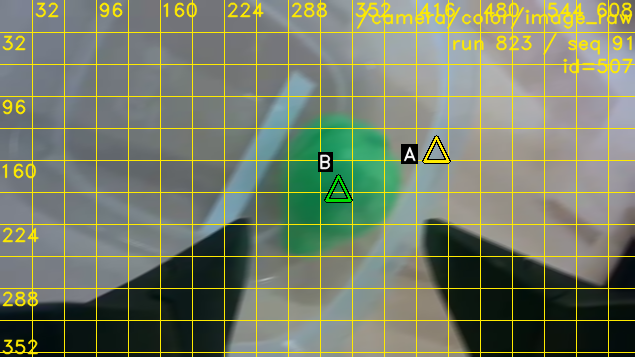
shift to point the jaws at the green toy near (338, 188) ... Left: 0.1 cm, up: 0.2 cm.
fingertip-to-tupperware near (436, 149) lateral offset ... Right: 6.4 cm.
